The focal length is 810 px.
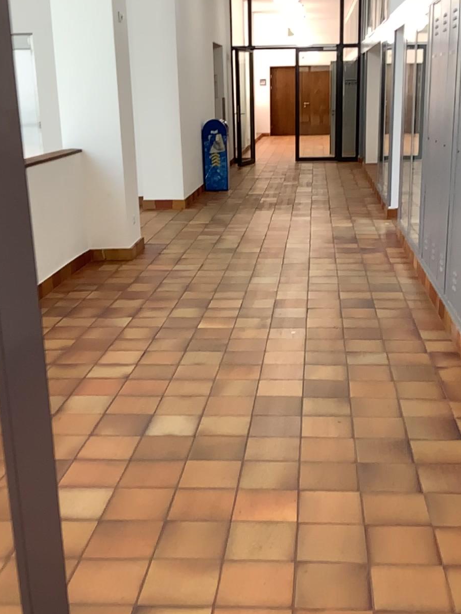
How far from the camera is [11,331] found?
136 centimetres

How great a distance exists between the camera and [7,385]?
140 cm

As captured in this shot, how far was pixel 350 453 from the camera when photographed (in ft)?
11.6

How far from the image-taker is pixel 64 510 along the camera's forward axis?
317 cm

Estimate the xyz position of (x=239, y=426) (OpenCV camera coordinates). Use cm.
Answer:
(4, 57, 383)

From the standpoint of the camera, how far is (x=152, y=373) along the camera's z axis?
4.56 m

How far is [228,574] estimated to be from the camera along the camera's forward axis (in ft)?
8.80

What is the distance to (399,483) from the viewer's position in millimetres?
3246

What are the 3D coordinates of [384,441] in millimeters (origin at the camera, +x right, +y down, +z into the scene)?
(697, 612, 3635)

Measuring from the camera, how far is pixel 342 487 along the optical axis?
127 inches

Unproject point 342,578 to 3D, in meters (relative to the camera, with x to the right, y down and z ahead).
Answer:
(0.37, 0.89, 2.63)

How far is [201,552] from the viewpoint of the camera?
9.26 ft
